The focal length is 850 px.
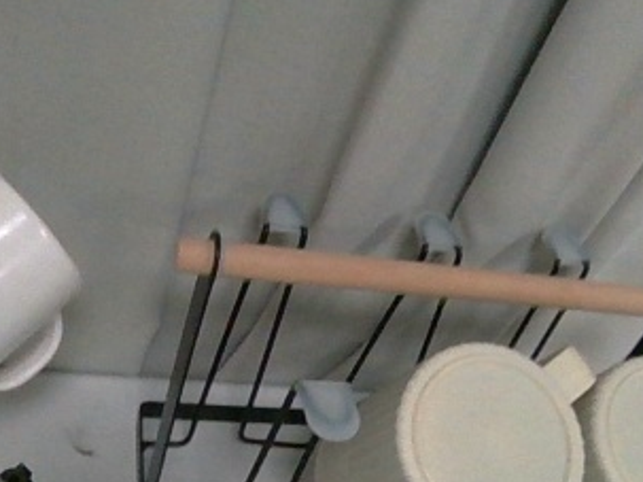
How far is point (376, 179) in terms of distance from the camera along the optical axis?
0.380 m

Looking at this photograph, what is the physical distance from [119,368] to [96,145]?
0.532ft

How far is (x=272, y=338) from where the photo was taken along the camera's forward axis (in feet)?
1.321

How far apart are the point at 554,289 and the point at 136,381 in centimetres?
23.7

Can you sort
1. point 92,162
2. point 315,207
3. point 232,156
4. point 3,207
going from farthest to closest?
point 315,207
point 232,156
point 92,162
point 3,207

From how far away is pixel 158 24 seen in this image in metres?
0.304

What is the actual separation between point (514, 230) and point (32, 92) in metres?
0.232

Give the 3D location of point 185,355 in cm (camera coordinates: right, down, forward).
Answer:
(-5.4, 4.6, 33.4)

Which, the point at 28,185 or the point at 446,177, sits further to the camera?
the point at 446,177

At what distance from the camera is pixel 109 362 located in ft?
1.475

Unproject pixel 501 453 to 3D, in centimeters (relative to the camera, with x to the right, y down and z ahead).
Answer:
(6.4, 7.5, 29.7)

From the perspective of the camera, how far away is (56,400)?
0.444 meters

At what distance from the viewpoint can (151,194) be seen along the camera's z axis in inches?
14.20

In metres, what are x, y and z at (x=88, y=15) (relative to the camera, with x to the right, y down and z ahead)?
(-0.081, -0.077, 0.294)

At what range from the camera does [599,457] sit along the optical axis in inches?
12.35

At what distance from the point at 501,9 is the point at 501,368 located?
143mm

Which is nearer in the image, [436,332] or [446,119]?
[446,119]

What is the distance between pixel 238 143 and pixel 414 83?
7.8 cm

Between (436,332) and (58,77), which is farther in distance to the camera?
(436,332)

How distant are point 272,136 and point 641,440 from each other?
0.193m

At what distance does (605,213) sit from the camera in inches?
16.57

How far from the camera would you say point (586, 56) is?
14.07 inches

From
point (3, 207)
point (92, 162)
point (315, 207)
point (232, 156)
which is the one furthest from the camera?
point (315, 207)
